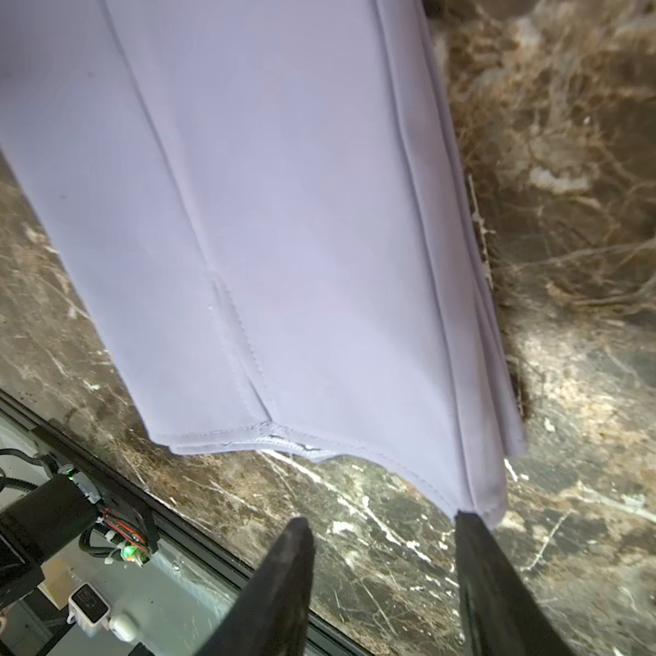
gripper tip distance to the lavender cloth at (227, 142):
13 centimetres
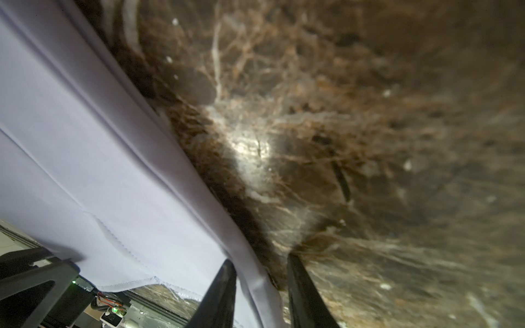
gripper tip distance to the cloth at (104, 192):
9 centimetres
